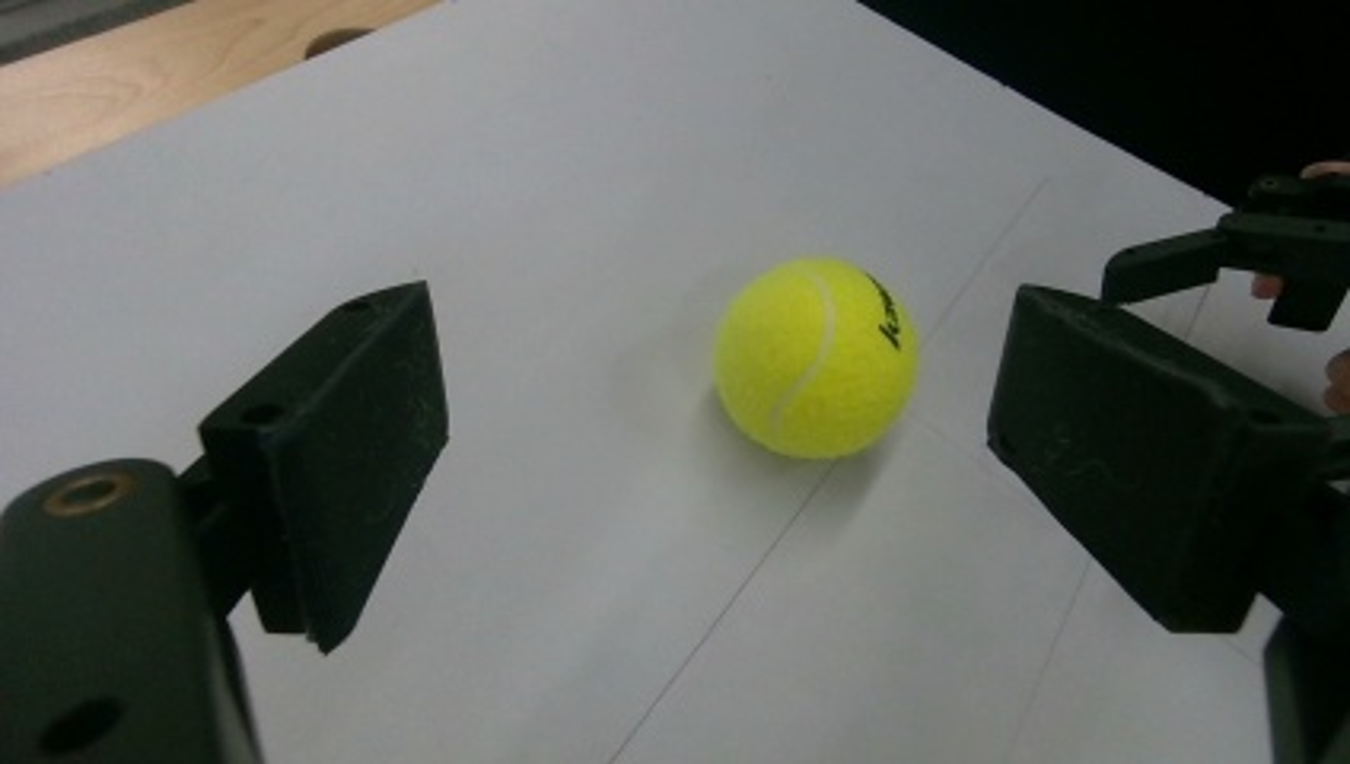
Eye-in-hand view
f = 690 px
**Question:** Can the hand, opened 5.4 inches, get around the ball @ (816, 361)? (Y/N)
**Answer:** Y

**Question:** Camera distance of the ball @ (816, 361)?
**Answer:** 8.0 inches

